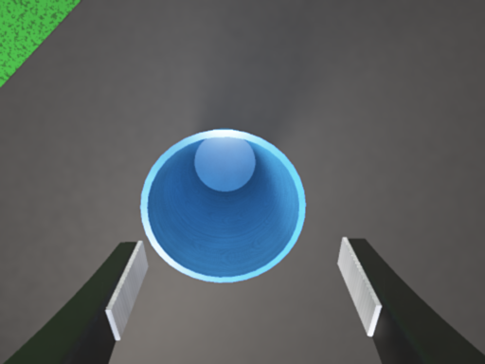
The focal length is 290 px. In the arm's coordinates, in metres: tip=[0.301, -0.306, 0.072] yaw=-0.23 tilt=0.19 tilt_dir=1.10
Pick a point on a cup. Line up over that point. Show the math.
Cup: at (223, 206)
Where the gripper would land: (233, 164)
Gap right in the picture ≈ -0.009 m
Gap up in the picture ≈ -0.027 m
Picture right, in the arm's axes = (cos(yaw), sin(yaw)) = (cos(-0.23), sin(-0.23)) = (0.974, -0.228)
Picture up, in the arm's axes = (-sin(yaw), cos(yaw)) = (0.228, 0.974)
Move = gap right × picture right + gap up × picture up = -0.009 × (0.974, -0.228) + (-0.027) × (0.228, 0.974) = (-0.015, -0.024) m
Goal = tip + move = (0.301, -0.306) + (-0.015, -0.024) = (0.286, -0.330) m
Length of the move = √((-0.015)² + (-0.024)²) = 0.028 m
Lined up before moving (within 0.02 m)? 0.028 ≥ 0.02, so no
